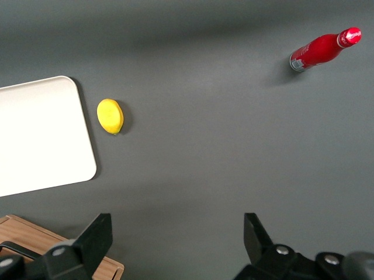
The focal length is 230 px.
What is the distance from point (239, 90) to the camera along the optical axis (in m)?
0.563

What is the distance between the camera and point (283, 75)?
0.559 metres

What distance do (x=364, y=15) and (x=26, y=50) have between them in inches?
32.64

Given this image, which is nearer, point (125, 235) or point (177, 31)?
point (177, 31)

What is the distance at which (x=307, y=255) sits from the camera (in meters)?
0.619

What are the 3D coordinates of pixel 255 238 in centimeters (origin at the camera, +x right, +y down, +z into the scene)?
(3.1, 4.7, 10.7)

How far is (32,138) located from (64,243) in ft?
1.905

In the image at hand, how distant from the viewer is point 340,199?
60.0 centimetres

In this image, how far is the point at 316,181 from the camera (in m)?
0.593

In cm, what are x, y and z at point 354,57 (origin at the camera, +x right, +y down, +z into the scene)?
(41.1, -20.7, 55.5)

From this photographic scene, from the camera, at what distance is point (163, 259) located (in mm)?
618

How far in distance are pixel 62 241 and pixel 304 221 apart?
0.653 meters

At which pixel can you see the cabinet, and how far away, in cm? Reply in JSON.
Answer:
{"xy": [106, 270], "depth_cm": 57.2}

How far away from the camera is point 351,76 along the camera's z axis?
1.839 feet

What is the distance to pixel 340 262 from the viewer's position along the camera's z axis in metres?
0.086

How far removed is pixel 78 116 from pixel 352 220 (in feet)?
2.550

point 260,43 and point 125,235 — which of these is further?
point 125,235

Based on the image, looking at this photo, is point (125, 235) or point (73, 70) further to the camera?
point (125, 235)
